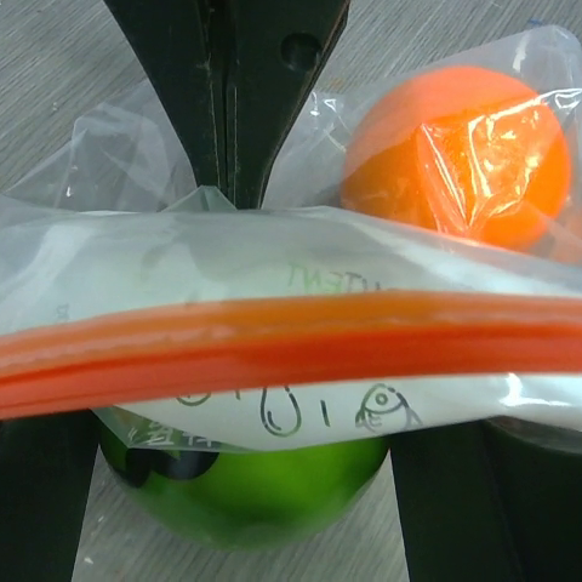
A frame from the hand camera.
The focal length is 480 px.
> Given the green fruit at (222,500) and the orange fruit at (460,154), return the one farther from the camera.
Out of the green fruit at (222,500) and the orange fruit at (460,154), the one further from the camera is the orange fruit.
> will need to grip the orange fruit at (460,154), how wide is it
For the orange fruit at (460,154), the width is 7.3 centimetres.
> Quick check: how far is the green fruit at (222,500) from the orange fruit at (460,154)?
The green fruit at (222,500) and the orange fruit at (460,154) are 12.1 centimetres apart.
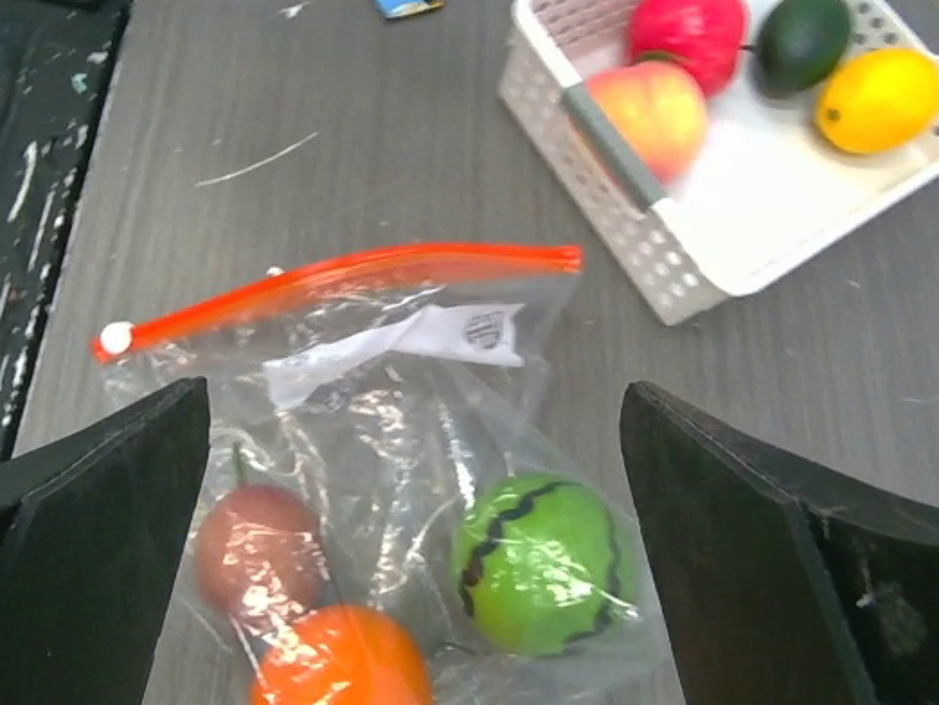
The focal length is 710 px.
> Given the brown fruit at (261,572) and the lemon at (882,98), return the one farther from the camera.
Out of the brown fruit at (261,572) and the lemon at (882,98), the one further from the camera is the lemon.
> will need to grip the green fruit at (542,554), how wide is it
For the green fruit at (542,554), the width is 7.8 centimetres.
> Quick check: how far is the green fruit at (542,554) from the brown fruit at (261,572)?
The green fruit at (542,554) and the brown fruit at (261,572) are 12.0 centimetres apart.
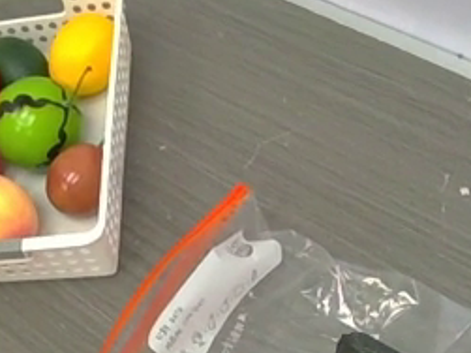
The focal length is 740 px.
> will need to grip the lemon at (81,53), how wide is it
For the lemon at (81,53), the width is 5.6 centimetres.
> Quick check: how far is the lemon at (81,53) from the brown fruit at (75,173)?
The lemon at (81,53) and the brown fruit at (75,173) are 13.2 centimetres apart.
